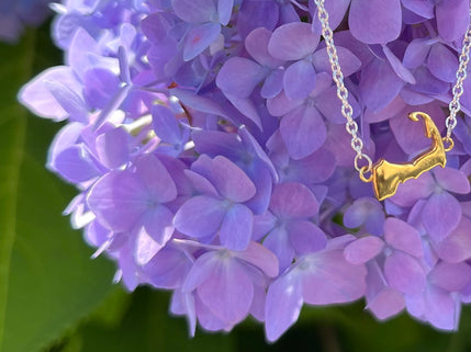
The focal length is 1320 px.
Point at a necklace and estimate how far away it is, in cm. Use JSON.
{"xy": [445, 143], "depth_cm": 32.2}
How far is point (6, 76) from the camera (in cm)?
45.5
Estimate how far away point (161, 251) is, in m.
0.316
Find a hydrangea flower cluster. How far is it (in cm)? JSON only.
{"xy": [258, 75], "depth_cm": 31.6}
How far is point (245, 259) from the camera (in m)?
0.313
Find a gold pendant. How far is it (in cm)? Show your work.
Location: (410, 169)
Endpoints: (373, 192), (439, 135)
Size in pixels = √((439 - 373)² + (192 - 135)²) = 87 px
Actual size ≈ 2.1 cm
Depth = focal length · actual size / size in pixels = 1320 · 2.1 / 87 = 31.9 cm
